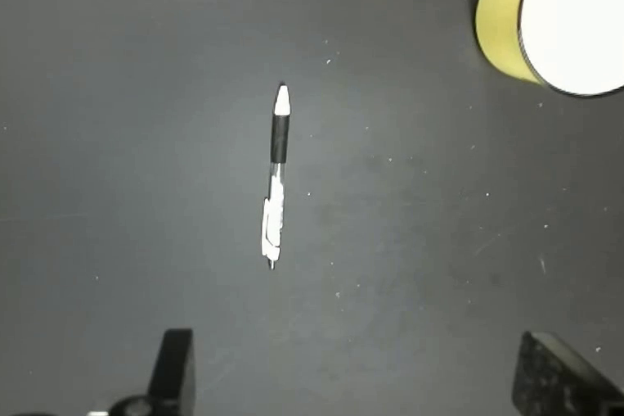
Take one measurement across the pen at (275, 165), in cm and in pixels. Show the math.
Real size: about 14.0 cm
Edge pixels: (269, 267), (281, 83)
Size in pixels = sqrt((281 - 269)^2 + (267 - 83)^2) = 184 px
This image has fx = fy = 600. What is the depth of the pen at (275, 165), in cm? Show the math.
Distance from the camera = focal length * real size / size in pixels = 600 * 14.0 / 184 = 45.7 cm
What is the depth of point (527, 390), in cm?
15.5
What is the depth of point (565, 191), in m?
0.462
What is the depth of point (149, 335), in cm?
50.8
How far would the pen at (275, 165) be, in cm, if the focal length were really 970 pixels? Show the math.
Distance from the camera = focal length * real size / size in pixels = 970 * 14.0 / 184 = 73.8 cm
